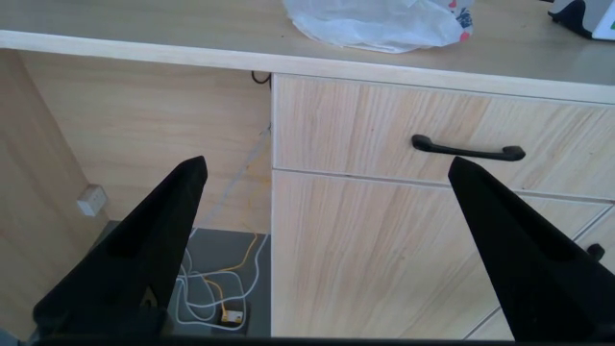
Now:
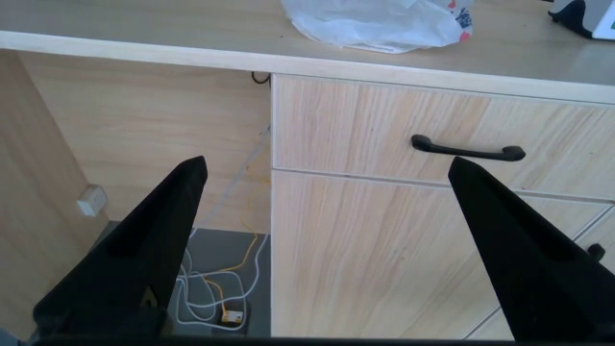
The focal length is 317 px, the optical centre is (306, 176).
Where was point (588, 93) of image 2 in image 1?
[588, 93]
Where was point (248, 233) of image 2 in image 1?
[248, 233]
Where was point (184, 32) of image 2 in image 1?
[184, 31]
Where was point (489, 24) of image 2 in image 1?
[489, 24]
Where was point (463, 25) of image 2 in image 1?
[464, 25]
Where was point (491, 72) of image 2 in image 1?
[491, 72]
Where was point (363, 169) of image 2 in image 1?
[364, 169]
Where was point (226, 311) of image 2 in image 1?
[226, 311]
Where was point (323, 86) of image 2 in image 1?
[324, 85]
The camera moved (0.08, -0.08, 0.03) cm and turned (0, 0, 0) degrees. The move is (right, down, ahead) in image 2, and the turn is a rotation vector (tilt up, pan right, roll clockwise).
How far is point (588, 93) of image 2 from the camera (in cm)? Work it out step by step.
Same point in image 1: (588, 93)
Lens distortion: small
With the camera's turn undone = (588, 93) rotated by (0, 0, 0) degrees = (588, 93)
Disparity in x = 588 - 588 = 0 px, too small to triangulate
Depth ≈ 31.8 cm
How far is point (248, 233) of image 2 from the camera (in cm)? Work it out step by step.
Same point in image 1: (248, 233)
Lens distortion: small
With the camera's turn undone = (248, 233) rotated by (0, 0, 0) degrees = (248, 233)
Disparity in x = 248 - 248 = 0 px, too small to triangulate
Depth ≈ 126.6 cm
